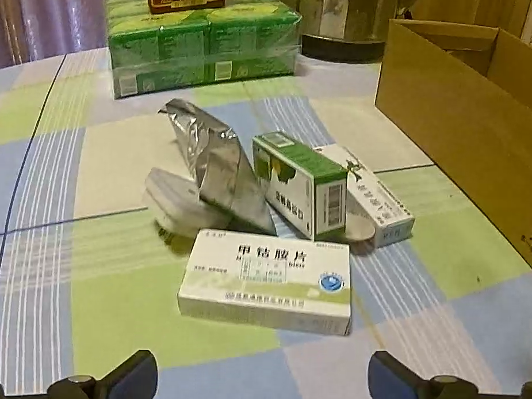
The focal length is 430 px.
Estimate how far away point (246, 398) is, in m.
0.26
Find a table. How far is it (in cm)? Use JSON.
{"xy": [2, 187], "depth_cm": 38.8}
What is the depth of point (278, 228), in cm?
36.4
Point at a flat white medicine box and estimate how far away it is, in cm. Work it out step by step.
Location: (267, 285)
Edge pixels: (185, 271), (351, 291)
Apparent size = √((351 − 185)² + (291 − 271)²) = 167 px
Real size ≈ 11.6 cm
Distance from the camera = focal length × real size ÷ apparent size = 430 × 11.6 ÷ 167 = 29.9 cm
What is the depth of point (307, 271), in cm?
30.2
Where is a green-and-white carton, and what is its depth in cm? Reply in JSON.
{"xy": [304, 184], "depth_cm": 30.9}
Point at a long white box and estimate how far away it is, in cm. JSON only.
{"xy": [379, 193], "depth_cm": 36.6}
